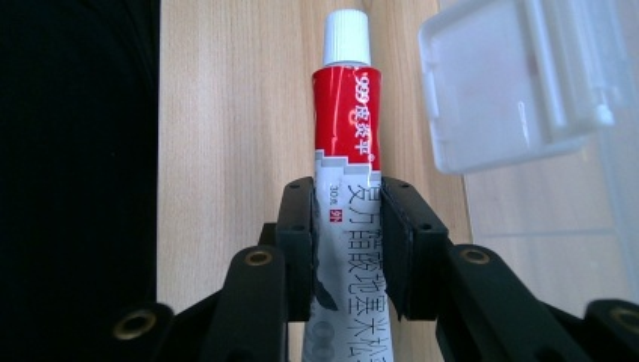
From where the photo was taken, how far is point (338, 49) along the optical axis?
10.0 centimetres

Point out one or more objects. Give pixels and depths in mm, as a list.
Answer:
- ointment tube (347, 136): 97 mm

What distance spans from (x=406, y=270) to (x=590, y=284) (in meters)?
0.171

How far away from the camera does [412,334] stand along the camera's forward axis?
170 mm

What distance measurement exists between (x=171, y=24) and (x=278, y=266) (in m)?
0.181

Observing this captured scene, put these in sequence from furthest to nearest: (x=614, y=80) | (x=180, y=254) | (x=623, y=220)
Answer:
1. (x=623, y=220)
2. (x=180, y=254)
3. (x=614, y=80)

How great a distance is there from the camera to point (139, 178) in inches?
7.32

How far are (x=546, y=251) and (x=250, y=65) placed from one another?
0.652 feet

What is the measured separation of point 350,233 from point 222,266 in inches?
3.88

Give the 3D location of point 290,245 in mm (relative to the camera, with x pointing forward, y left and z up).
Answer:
(76, 6, -15)

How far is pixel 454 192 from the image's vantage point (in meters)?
0.185

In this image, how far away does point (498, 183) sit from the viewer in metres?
0.188

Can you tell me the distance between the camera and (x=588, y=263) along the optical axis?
0.183 m

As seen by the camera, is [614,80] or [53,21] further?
[53,21]

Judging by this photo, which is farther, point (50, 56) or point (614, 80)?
point (50, 56)

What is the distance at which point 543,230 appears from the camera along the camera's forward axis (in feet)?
0.605

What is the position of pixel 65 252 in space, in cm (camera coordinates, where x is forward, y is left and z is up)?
(17.5, 13.6, -3.8)

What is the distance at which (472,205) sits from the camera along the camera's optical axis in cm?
18.4
